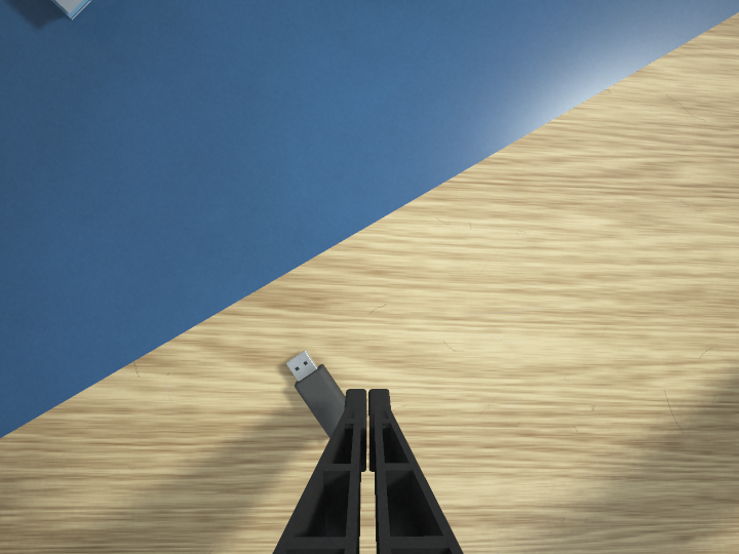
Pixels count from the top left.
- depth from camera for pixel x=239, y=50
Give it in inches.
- Somewhere near 6.8 inches.
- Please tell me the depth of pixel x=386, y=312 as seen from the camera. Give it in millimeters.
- It's roughly 180 millimeters from the lens.
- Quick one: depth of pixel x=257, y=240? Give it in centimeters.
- Pixel x=257, y=240 sits about 17.5 centimeters away.
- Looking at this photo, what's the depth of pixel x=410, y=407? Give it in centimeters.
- 18.2 centimeters, roughly.
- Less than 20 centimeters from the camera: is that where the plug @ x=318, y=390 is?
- Yes.
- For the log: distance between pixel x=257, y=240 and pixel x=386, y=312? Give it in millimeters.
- I'd say 81 millimeters.
